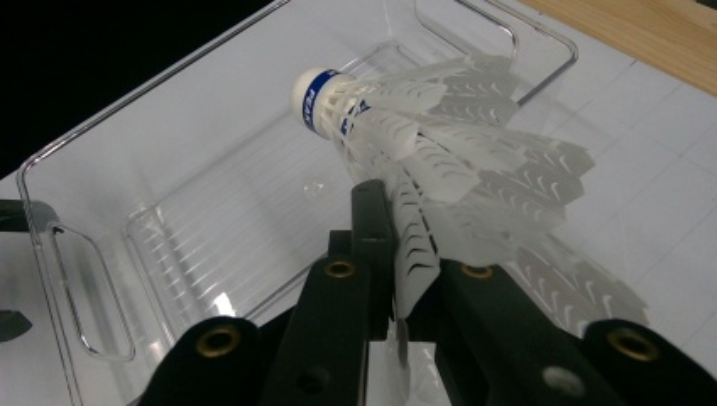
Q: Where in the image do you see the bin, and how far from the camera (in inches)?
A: (168,170), 11.2 inches
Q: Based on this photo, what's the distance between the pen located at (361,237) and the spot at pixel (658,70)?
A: I'd need a view that shows the pen, and this one doesn't.
